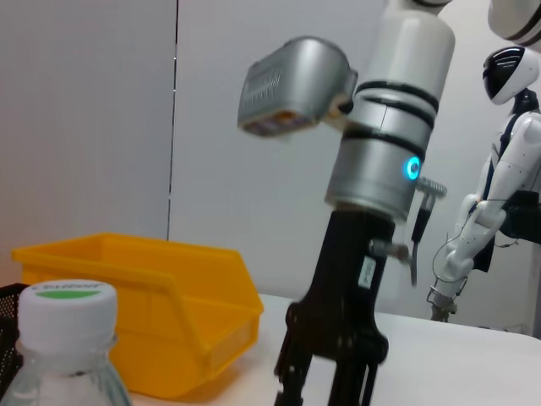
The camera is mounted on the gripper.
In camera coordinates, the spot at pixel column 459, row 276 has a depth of 188.9 cm.
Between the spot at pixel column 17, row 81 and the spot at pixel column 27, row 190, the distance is 12.1 cm.
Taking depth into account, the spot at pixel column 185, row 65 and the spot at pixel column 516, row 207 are 139.0 cm apart.
